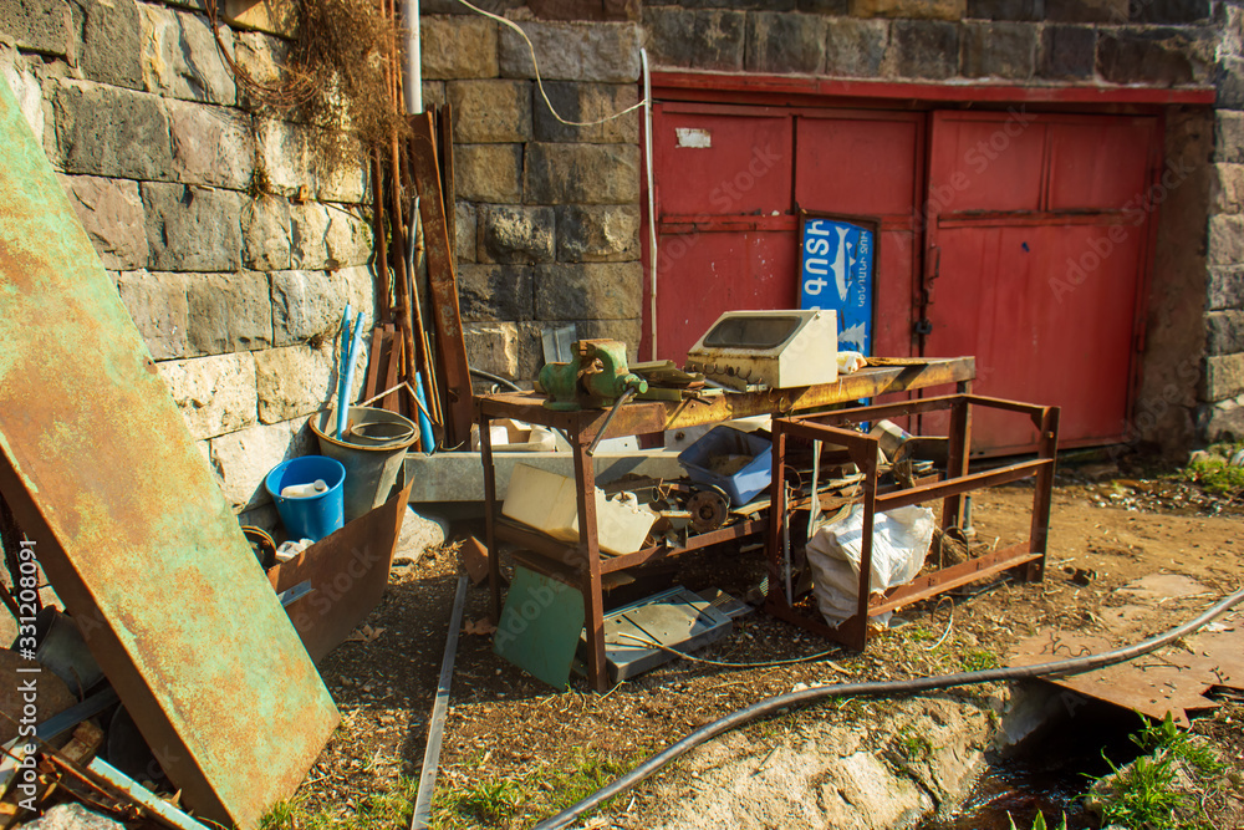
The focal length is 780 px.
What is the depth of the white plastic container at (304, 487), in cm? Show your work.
Edge pixels: (280, 495), (327, 485)
True size ≈ 26.2 cm
Size in the image = sqrt((327 - 280)^2 + (495 - 485)^2) = 48 px
Depth = focal length * true size / size in the image = 780 * 26.2 / 48 = 425.8 cm
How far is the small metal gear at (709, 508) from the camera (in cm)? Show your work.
Edge pixels: (705, 489), (705, 532)
True size ≈ 21.1 cm
Size in the image = 532 - 489 = 43 px
Depth = focal length * true size / size in the image = 780 * 21.1 / 43 = 382.7 cm
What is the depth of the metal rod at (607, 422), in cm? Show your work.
Edge pixels: (632, 387), (586, 453)
True size ≈ 32.1 cm
Size in the image = sqrt((632 - 586)^2 + (453 - 387)^2) = 80 px
Depth = focal length * true size / size in the image = 780 * 32.1 / 80 = 313.0 cm
